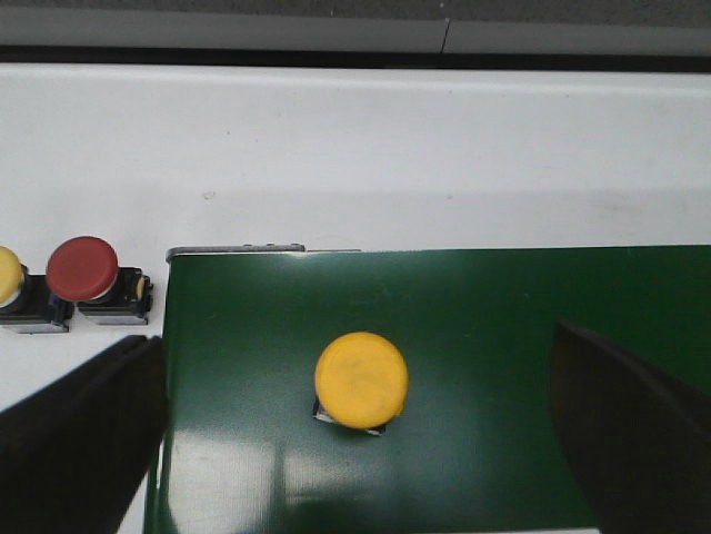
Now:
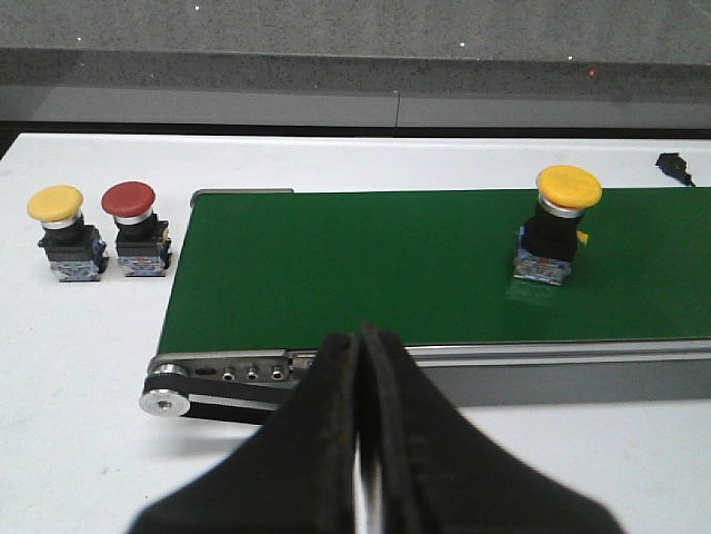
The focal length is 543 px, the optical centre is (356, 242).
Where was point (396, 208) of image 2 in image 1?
[445, 282]
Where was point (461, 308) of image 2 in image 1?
[527, 470]
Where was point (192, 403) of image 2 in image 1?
out of view
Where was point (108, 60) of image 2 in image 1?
out of view
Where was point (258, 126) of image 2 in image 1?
[250, 54]
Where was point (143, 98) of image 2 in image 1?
[85, 22]
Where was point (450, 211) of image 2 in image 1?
[518, 288]
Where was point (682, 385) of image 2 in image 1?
out of view
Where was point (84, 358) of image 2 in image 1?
hidden
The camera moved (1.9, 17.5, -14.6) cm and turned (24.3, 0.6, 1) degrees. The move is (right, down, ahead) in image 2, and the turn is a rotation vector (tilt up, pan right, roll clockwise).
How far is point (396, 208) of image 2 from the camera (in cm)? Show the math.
In image 1: (445, 282)
Lens distortion: small
With the camera's turn undone = (445, 282) rotated by (-24.3, -0.6, -1) degrees = (454, 535)
Disparity in y = 535 − 208 = 327 px
Pixels from centre = 535 − 242 = 293 px
Depth = (focal length × move down − pixels from centre × move ahead) / disparity = (543 × 17.5 − 293 × (-14.6)) / 327 = (9502.5 − (-4277.8)) / 327 = 13780.3 / 327 = 42.1 cm
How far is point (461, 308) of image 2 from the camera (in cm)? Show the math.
In image 1: (527, 470)
Lens distortion: small
With the camera's turn undone = (527, 470) rotated by (-24.3, -0.6, -1) degrees = (587, 819)
Disparity in y = 819 − 308 = 511 px
Pixels from centre = 819 − 242 = 577 px
Depth = (focal length × move down − pixels from centre × move ahead) / disparity = (543 × 17.5 − 577 × (-14.6)) / 511 = (9502.5 − (-8424.2)) / 511 = 17926.7 / 511 = 35.1 cm
